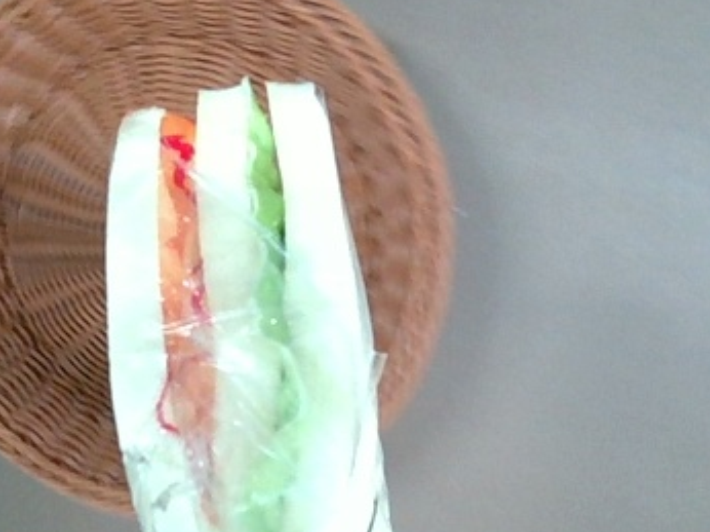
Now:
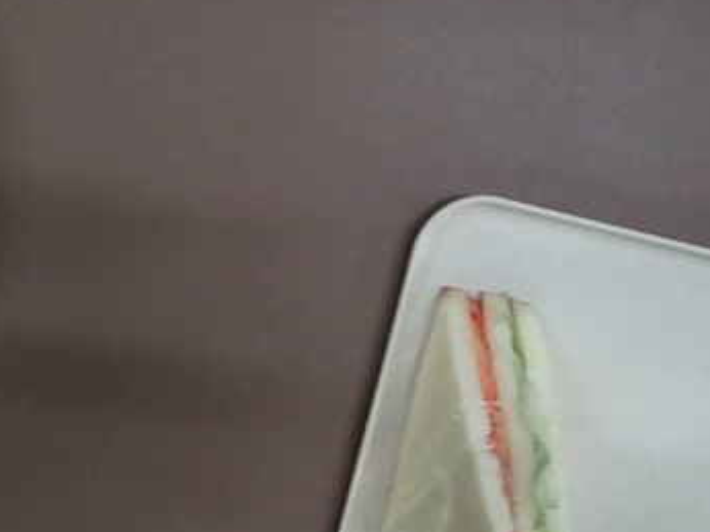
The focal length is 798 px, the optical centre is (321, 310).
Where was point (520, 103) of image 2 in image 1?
out of view
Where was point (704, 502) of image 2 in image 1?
out of view
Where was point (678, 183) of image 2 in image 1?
out of view
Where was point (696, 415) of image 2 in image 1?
out of view
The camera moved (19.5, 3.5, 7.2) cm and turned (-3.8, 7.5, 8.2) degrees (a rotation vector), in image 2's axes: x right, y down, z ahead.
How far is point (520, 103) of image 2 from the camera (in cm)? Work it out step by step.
Match in image 1: out of view, so can't triangulate
Estimated depth ≈ 37.7 cm
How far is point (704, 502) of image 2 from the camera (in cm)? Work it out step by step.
Match in image 1: out of view, so can't triangulate
Estimated depth ≈ 42.7 cm
